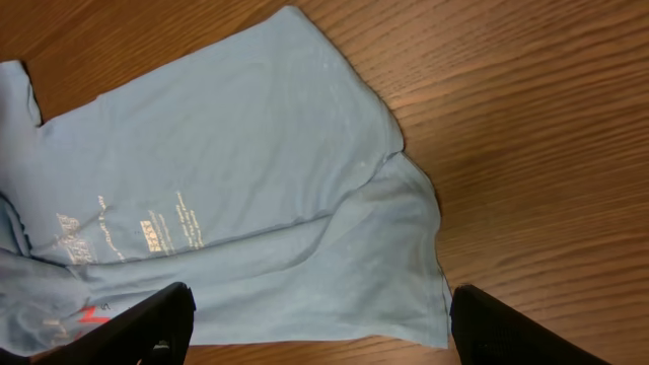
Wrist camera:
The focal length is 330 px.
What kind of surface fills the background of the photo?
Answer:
It is a brown surface with a visible wood grain.
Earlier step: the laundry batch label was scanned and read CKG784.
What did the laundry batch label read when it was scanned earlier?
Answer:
The laundry batch label read CKG784.
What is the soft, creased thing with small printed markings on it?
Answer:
It is a piece of cloth, possibly a garment.
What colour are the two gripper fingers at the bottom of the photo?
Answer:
The gripper fingers are black.
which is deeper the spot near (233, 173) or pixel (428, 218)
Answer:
spot near (233, 173)
